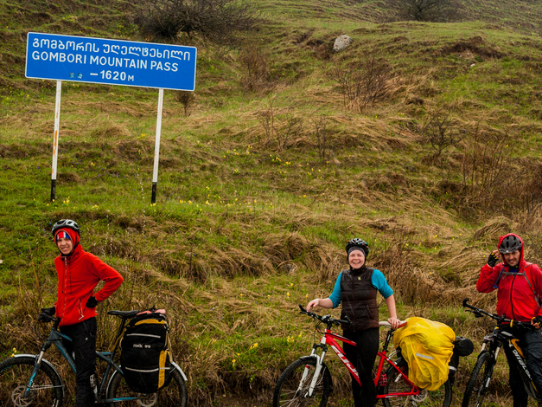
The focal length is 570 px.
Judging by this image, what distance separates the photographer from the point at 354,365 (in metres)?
6.43

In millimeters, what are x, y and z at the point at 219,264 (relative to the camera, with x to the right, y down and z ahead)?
(-929, 1082, 10112)

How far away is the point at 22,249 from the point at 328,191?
7772 millimetres

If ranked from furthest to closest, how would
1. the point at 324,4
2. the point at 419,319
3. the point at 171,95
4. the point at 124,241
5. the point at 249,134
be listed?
the point at 324,4 → the point at 171,95 → the point at 249,134 → the point at 124,241 → the point at 419,319

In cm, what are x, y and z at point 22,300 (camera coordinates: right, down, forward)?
(-334, 130, 749)

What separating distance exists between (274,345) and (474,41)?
22.4 meters

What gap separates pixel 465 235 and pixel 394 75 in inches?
478

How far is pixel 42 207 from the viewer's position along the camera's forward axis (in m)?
11.0

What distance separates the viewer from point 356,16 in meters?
41.0

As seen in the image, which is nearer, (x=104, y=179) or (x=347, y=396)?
(x=347, y=396)

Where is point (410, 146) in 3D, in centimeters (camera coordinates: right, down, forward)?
(424, -173, 1761)

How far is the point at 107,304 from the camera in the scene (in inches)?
281

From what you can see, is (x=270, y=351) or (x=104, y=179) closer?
(x=270, y=351)

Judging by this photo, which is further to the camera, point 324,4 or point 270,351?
point 324,4

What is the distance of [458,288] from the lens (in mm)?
10235

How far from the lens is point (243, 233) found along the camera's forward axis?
36.8 feet

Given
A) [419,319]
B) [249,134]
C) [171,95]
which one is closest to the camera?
[419,319]

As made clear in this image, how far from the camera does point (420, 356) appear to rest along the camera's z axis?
640 centimetres

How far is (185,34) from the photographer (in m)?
28.5

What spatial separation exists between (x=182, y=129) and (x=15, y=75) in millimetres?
8312

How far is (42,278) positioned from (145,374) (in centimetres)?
384

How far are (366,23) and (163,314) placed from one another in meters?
34.2

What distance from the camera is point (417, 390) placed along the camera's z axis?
6.62 metres
